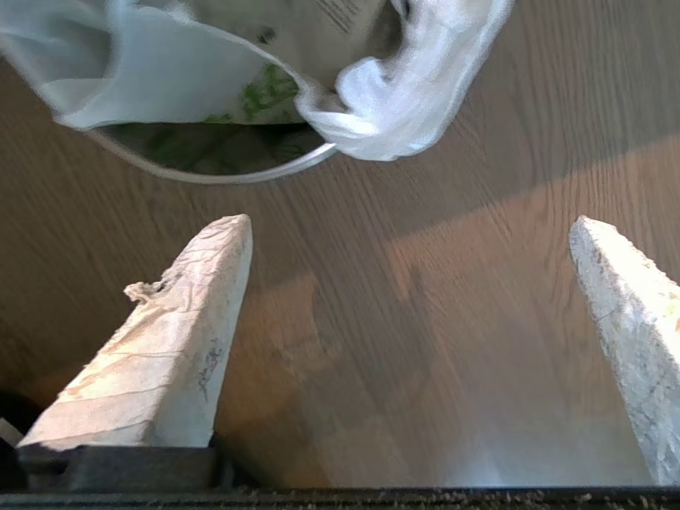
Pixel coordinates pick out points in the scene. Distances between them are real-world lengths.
> Kindly provide the distance between the spot at pixel 5,66 and the spot at pixel 508,134.
0.582 m
> Given the spot at pixel 5,66 and the spot at pixel 315,443, return the one closer to the camera.
the spot at pixel 5,66
> Camera distance of the spot at pixel 507,373?
0.685 m
> From the camera's point of view, which is nearer: the spot at pixel 508,134 or the spot at pixel 26,379?
the spot at pixel 508,134
> Compute the depth of the spot at pixel 569,452 in camera coordinates.
0.747 m
